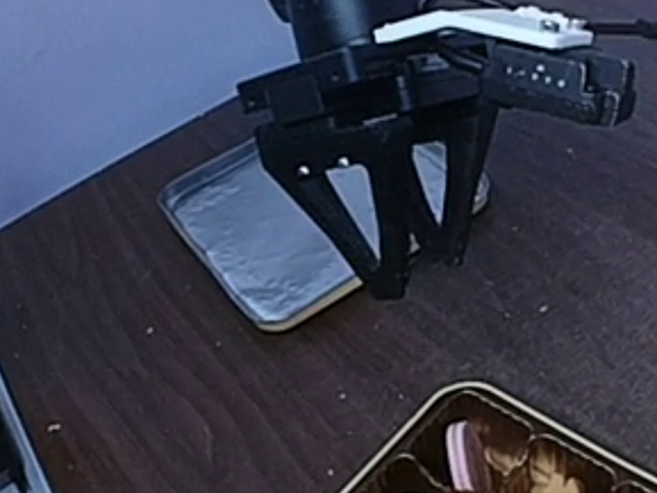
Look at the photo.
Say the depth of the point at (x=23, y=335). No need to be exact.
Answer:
The point at (x=23, y=335) sits 51 cm from the camera.
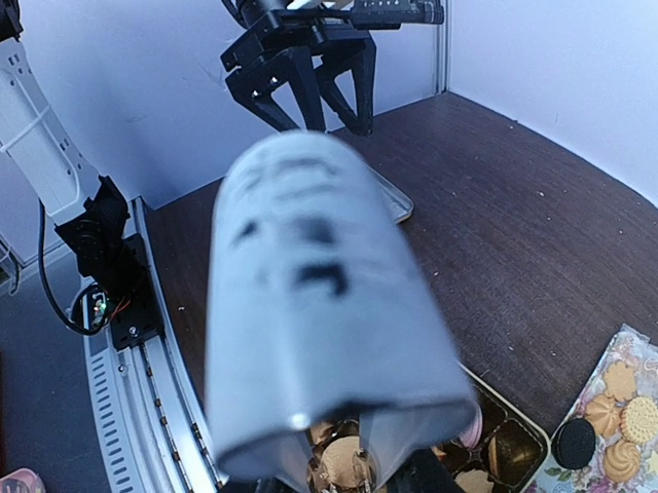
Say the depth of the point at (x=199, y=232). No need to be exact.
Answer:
The point at (x=199, y=232) sits 48 cm from the camera.
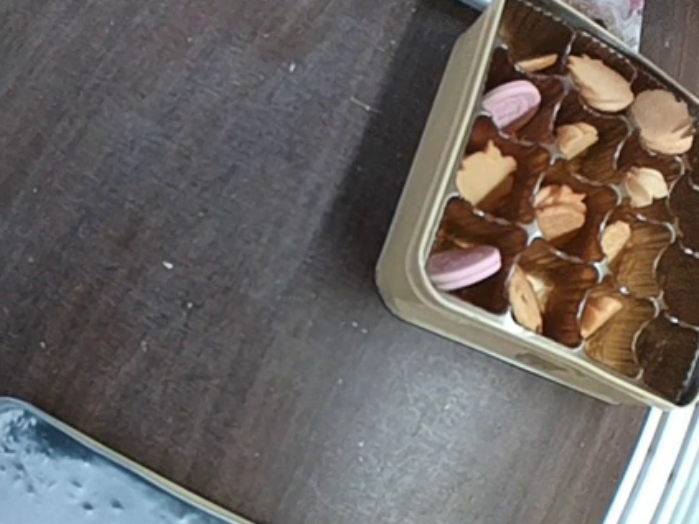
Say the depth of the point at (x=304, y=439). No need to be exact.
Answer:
The point at (x=304, y=439) sits 25 cm from the camera.
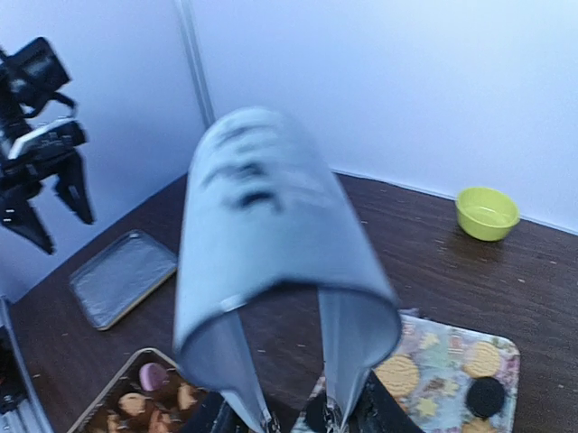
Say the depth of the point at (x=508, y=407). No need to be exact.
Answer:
The point at (x=508, y=407) sits 22 cm from the camera.
